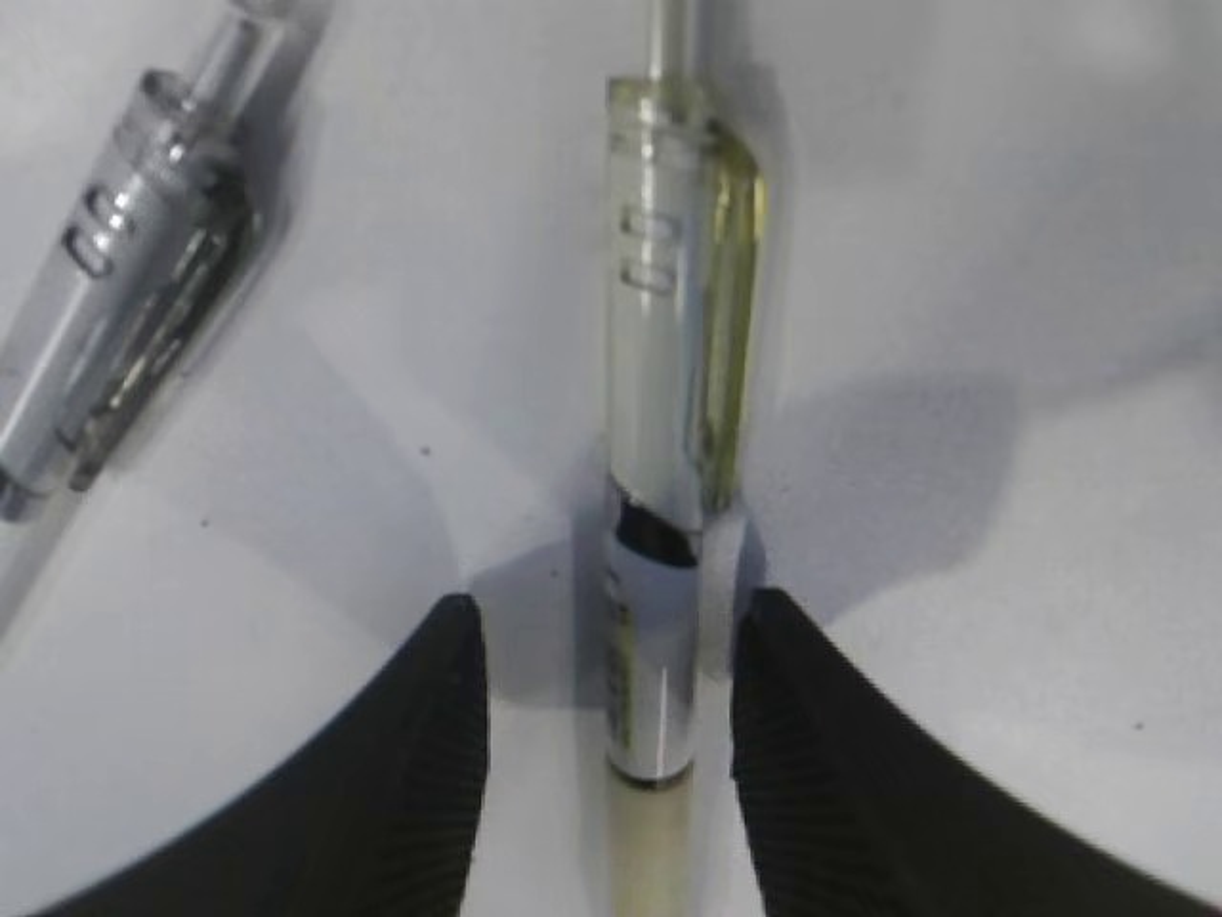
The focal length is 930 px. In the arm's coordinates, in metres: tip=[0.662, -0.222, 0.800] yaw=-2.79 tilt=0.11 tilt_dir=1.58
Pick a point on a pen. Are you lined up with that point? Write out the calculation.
Pen: pixel (684, 182)
Spot straight below the gripper: (605, 618)
Error right in the image ≈ 0.007 m
Error up in the image ≈ 0.057 m
Image right, in the arm's axes = (cos(yaw), sin(yaw)) = (cos(-2.79), sin(-2.79)) = (-0.939, -0.344)
Image up, in the arm's axes = (-sin(yaw), cos(yaw)) = (0.344, -0.939)
Move = error right × image right + error up × image up = 0.007 × (-0.939, -0.344) + 0.057 × (0.344, -0.939) = (0.013, -0.056) m
New position = tip + move = (0.662, -0.222) + (0.013, -0.056) = (0.675, -0.278) m
Distance to move = √(0.013² + (-0.056)²) = 0.057 m
Lined up (within 0.02 m)? 0.057 ≥ 0.02, so no
